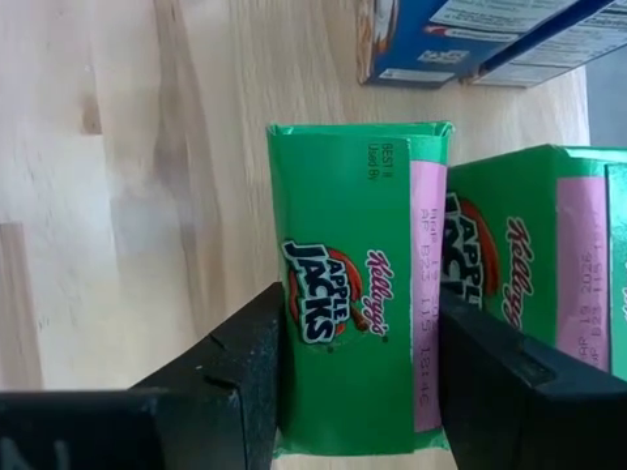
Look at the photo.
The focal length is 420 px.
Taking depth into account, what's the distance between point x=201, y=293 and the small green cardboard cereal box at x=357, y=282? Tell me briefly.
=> About 7.0 inches.
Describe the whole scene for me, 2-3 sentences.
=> A black two-fingered gripper has a small green Apple Jacks box between its fingers, above a light wood surface. More green packaging with the same branding sits to the right, partly behind the right finger. Blue boxes with printed panels are at the top right, and the left side of the surface is clear.
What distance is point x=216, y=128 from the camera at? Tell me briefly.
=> I'd estimate 9.7 inches.
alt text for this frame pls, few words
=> Gripper holding a green Apple Jacks box
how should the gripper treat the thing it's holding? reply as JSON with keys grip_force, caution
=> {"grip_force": "light to moderate, just enough to stop slipping", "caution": "thin packaging can crush, and the right finger is close to neighbouring items, so lift straight away from the surface before moving sideways"}
